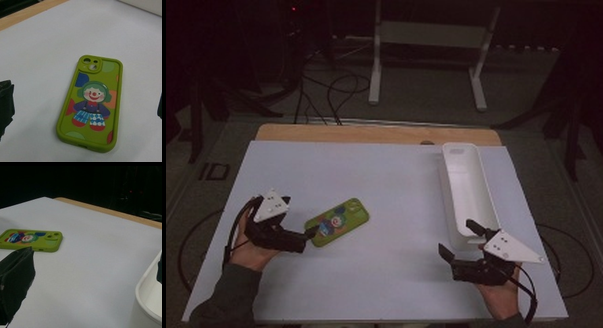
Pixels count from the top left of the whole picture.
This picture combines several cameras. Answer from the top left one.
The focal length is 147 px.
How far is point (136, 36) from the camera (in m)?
0.306
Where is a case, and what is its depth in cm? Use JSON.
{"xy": [91, 101], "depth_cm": 20.5}
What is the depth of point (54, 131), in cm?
19.2
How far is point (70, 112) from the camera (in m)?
0.196
